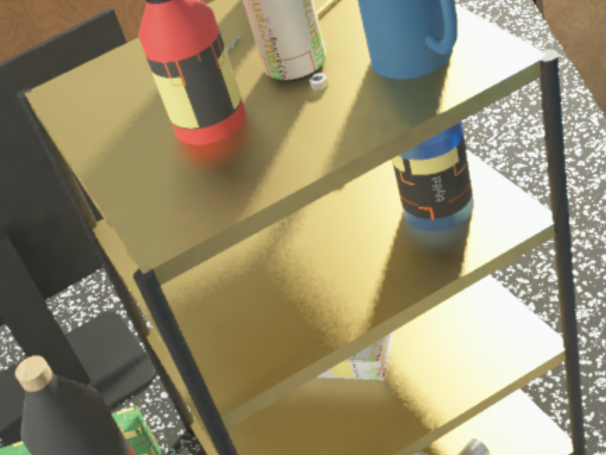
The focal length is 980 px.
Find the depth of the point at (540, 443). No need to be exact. around 108 centimetres
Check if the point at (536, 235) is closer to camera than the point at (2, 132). yes
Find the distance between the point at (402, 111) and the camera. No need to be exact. around 73 centimetres
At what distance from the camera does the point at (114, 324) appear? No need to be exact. around 138 centimetres
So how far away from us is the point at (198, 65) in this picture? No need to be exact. around 71 centimetres
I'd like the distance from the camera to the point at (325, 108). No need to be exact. around 76 centimetres
